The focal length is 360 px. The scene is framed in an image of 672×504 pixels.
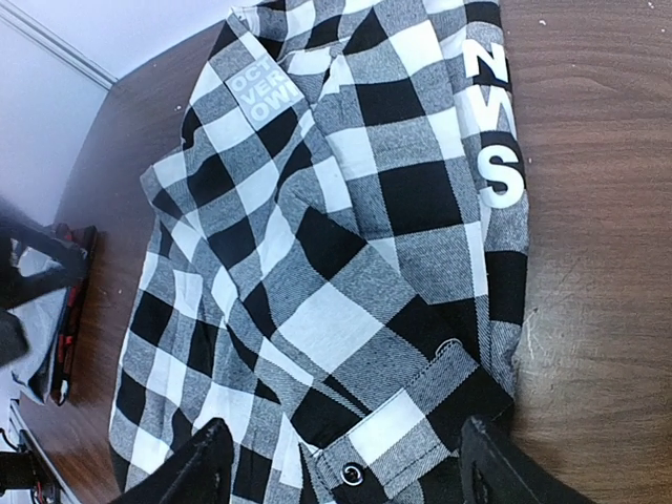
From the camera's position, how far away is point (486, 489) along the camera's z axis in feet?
0.245

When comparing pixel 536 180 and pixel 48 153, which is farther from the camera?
pixel 48 153

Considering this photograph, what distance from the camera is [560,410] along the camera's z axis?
0.474 ft

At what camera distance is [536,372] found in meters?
0.157

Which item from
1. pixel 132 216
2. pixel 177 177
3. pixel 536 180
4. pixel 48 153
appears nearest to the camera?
pixel 536 180

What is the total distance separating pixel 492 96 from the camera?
19.3 centimetres

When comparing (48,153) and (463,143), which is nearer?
(463,143)

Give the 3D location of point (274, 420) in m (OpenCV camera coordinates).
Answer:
(-0.043, 0.111, 0.211)

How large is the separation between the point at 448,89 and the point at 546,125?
0.067 metres

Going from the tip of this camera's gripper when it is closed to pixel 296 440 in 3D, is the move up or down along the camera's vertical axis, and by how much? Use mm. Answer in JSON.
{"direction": "down", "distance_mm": 57}

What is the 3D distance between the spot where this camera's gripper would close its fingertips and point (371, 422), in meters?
0.082

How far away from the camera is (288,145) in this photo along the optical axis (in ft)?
0.880

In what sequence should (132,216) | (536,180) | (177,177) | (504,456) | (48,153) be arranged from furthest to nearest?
1. (48,153)
2. (132,216)
3. (177,177)
4. (536,180)
5. (504,456)

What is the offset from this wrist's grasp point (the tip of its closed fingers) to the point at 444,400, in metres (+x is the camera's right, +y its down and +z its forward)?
(0.047, 0.017, 0.062)

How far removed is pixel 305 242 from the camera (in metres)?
0.194

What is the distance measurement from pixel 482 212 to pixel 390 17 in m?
0.166

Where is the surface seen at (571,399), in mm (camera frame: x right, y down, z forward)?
(117, 76, 143)

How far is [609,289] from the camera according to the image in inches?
5.92

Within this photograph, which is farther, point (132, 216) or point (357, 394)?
point (132, 216)

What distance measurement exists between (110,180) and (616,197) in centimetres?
56.5

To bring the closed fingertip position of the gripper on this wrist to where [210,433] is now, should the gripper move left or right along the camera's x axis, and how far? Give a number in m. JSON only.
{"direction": "left", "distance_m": 0.036}

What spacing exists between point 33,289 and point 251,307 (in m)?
0.131

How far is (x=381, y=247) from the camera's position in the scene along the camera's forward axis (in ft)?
0.644

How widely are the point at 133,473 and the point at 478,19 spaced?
47.5cm

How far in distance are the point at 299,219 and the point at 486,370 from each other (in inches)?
4.97

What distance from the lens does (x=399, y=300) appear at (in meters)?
0.170

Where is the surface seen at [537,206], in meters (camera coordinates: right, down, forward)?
(0.112, -0.025, 0.182)
